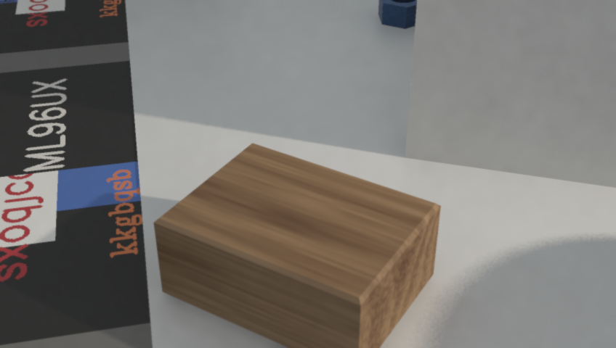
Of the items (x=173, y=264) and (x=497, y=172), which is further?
(x=497, y=172)

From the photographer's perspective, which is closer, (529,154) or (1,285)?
(1,285)

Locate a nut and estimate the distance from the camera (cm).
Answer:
(397,13), 36.8 cm

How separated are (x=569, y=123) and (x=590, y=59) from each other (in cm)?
2.2

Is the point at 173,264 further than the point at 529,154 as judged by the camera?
No

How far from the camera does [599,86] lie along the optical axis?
10.00 inches

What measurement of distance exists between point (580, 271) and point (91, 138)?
167 mm

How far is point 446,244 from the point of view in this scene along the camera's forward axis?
247 millimetres

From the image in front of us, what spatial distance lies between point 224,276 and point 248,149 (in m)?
0.045

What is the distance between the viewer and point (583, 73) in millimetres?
253

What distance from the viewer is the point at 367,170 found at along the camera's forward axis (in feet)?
0.916

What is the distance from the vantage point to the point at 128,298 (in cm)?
22.9

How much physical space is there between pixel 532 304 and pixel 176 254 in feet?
0.310

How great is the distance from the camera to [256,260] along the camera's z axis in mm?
202

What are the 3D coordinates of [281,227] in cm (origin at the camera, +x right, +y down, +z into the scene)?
(-0.7, 1.3, 21.2)

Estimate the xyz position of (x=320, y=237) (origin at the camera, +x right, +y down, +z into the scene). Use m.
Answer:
(0.003, 0.016, 0.208)

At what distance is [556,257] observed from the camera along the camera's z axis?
242mm

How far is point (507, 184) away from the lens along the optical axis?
0.272 metres
